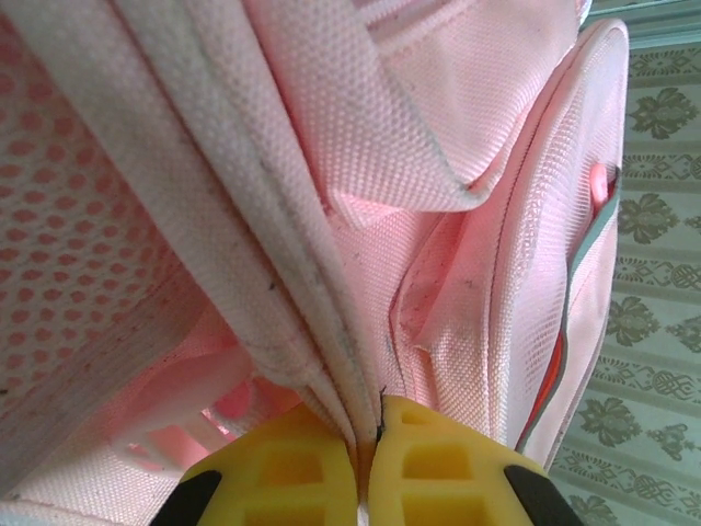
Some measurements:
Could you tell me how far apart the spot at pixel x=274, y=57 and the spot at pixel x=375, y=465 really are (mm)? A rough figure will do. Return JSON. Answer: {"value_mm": 59}
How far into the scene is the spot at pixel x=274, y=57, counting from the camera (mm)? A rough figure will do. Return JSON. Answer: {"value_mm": 55}
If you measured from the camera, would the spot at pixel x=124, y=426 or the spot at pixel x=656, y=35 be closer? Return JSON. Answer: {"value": "spot at pixel x=124, y=426"}
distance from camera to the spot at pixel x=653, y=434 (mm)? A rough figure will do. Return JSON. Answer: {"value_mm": 541}
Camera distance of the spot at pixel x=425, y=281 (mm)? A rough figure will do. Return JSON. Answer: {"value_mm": 105}
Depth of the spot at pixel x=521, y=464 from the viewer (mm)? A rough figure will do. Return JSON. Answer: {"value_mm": 64}
